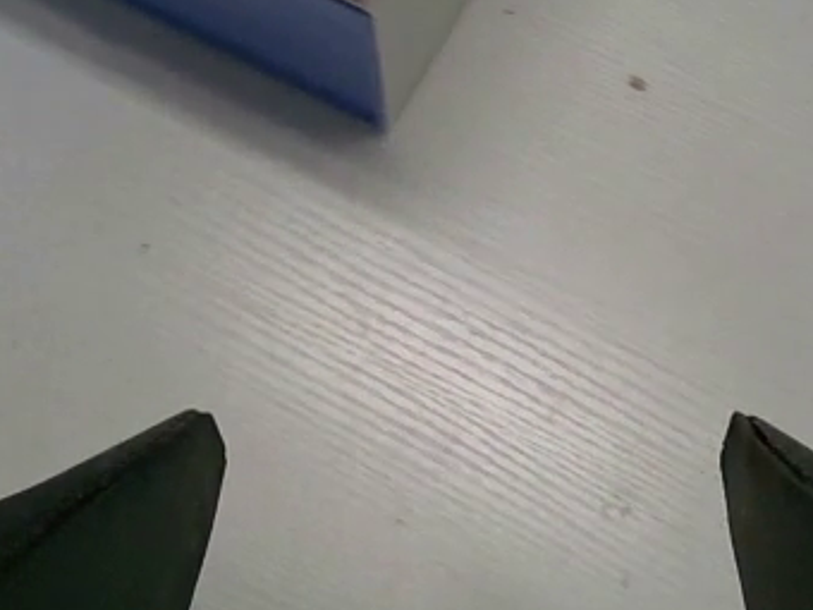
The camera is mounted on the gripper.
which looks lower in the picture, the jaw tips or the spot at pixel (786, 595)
the spot at pixel (786, 595)

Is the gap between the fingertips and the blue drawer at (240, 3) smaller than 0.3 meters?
yes

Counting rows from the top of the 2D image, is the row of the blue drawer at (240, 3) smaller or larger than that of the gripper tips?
smaller

